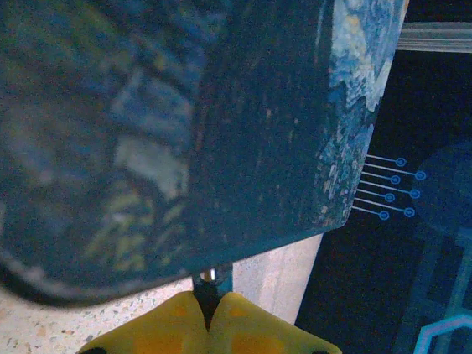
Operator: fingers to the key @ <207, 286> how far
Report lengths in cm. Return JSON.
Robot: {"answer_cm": 1.3}
